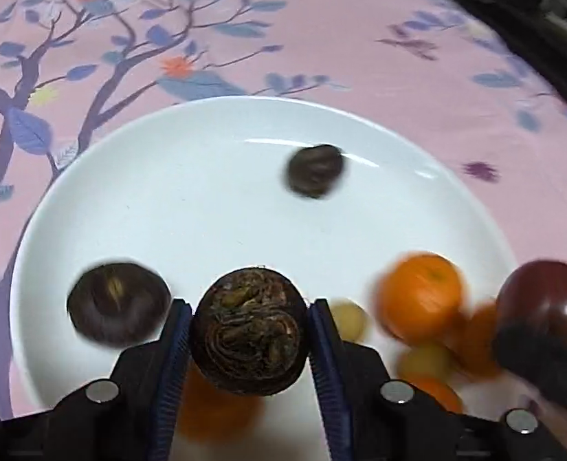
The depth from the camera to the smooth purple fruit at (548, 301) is 116 mm.
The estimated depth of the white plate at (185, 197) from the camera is 234 mm.
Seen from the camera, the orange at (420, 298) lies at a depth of 185 mm.
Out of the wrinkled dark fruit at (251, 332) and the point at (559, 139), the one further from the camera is the point at (559, 139).
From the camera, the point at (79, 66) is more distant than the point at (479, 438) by 224 mm.
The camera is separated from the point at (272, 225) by 237 mm.
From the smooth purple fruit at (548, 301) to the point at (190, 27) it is 366 mm.
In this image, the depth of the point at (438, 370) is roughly 174 mm.
